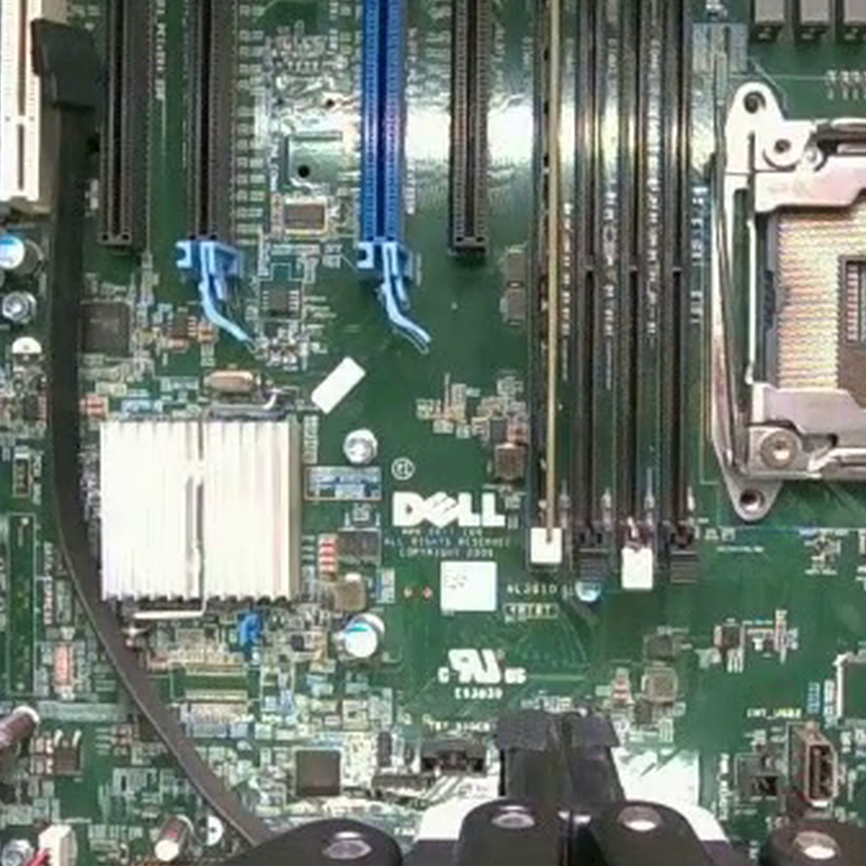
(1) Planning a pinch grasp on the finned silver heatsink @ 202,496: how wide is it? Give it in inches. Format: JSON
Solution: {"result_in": 1.8}
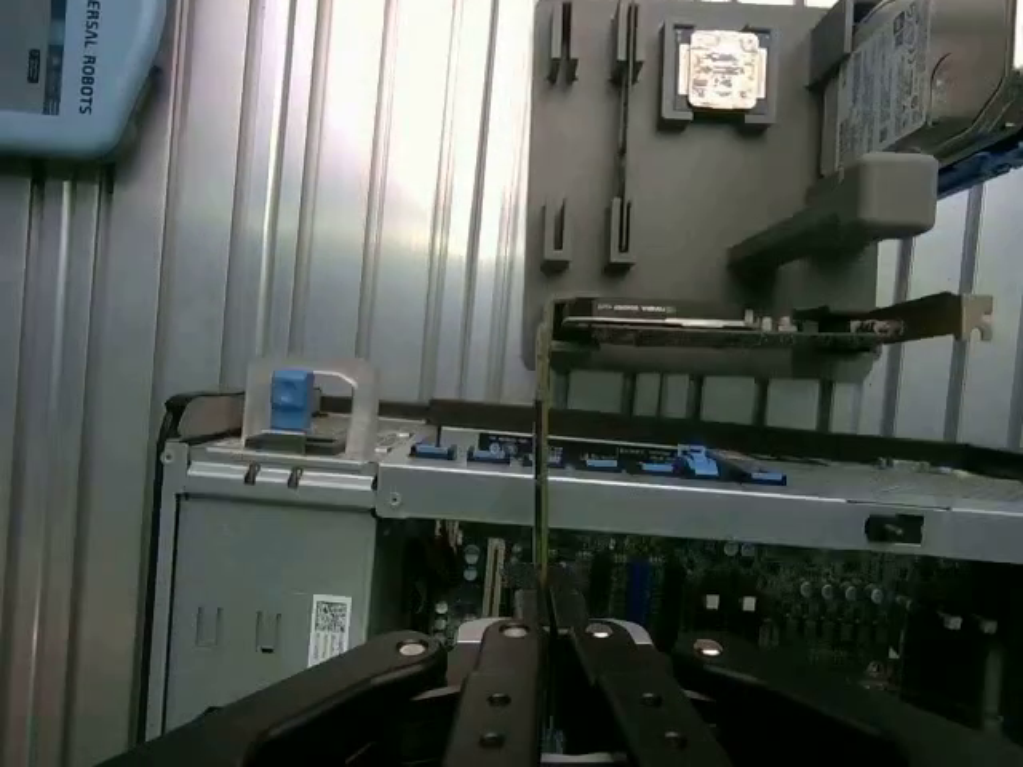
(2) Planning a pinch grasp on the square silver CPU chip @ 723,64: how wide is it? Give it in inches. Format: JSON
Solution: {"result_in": 1.9}
